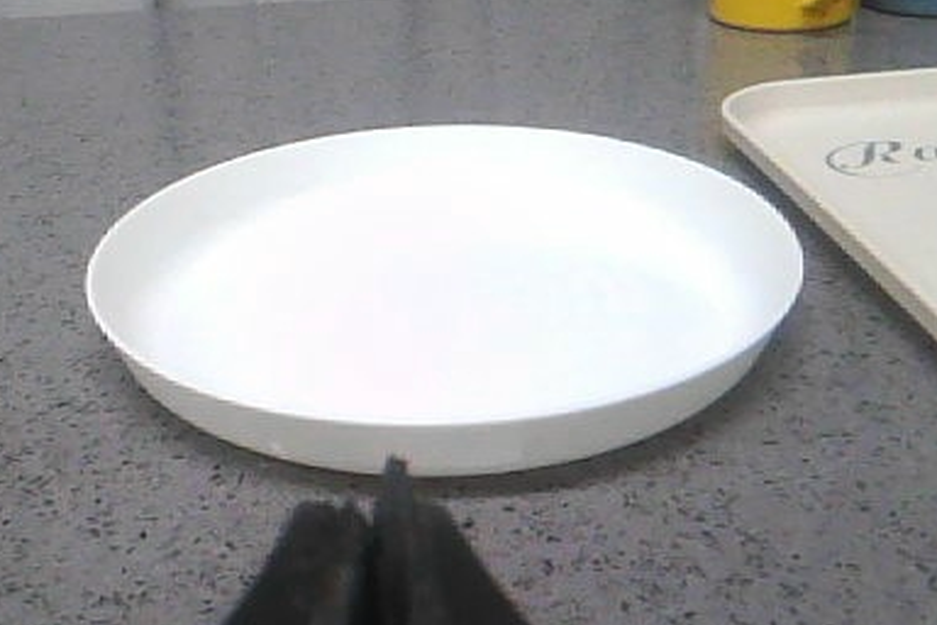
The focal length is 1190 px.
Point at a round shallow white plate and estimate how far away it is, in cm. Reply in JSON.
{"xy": [447, 286], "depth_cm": 33.7}
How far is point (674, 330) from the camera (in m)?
0.31
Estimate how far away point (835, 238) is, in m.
0.34
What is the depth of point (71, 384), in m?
0.30
